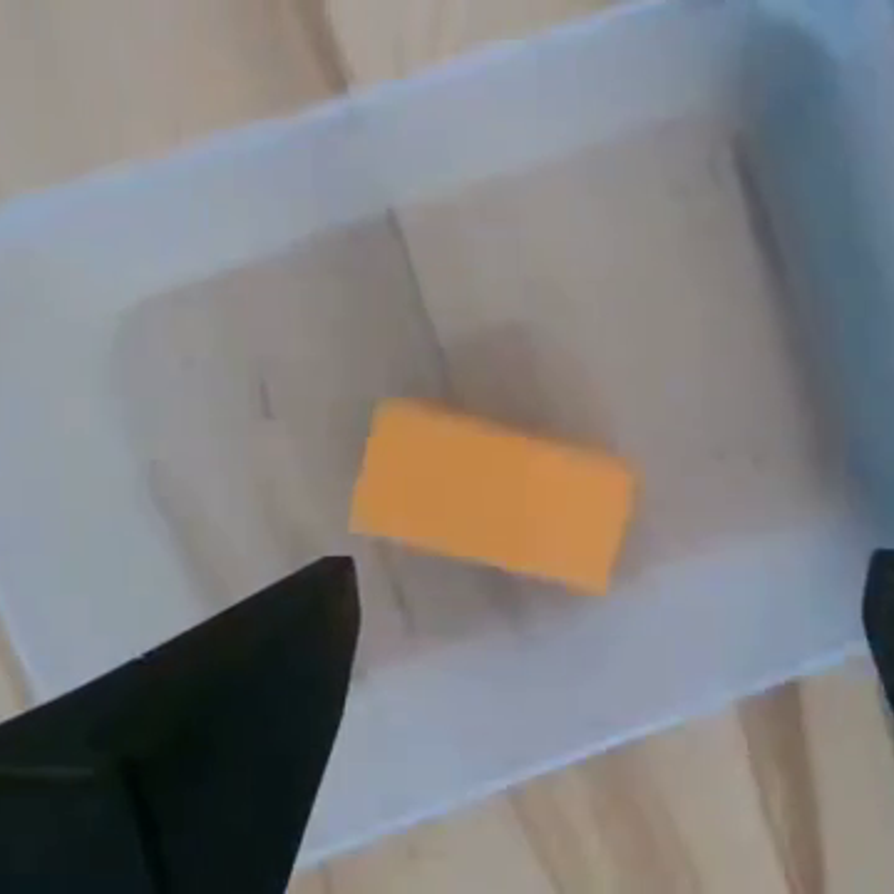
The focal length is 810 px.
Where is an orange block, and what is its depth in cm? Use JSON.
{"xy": [490, 497], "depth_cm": 18.1}
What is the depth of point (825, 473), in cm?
21.7
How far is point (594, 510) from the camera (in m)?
0.184
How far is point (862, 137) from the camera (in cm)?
16.0
